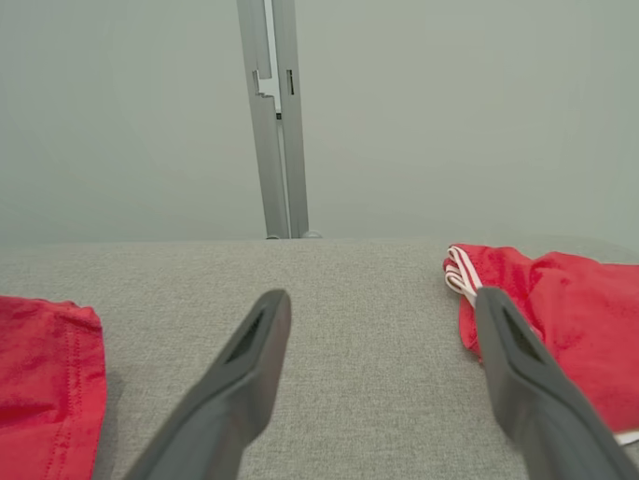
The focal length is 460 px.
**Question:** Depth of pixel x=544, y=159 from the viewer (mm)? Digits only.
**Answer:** 724

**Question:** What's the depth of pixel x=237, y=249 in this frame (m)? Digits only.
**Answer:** 0.47

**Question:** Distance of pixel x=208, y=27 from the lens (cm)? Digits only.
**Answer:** 68

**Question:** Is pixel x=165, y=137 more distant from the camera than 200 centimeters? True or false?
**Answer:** false

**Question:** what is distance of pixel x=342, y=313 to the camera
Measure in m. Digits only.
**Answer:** 0.35

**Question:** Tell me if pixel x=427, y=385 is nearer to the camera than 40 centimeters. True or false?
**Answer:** true

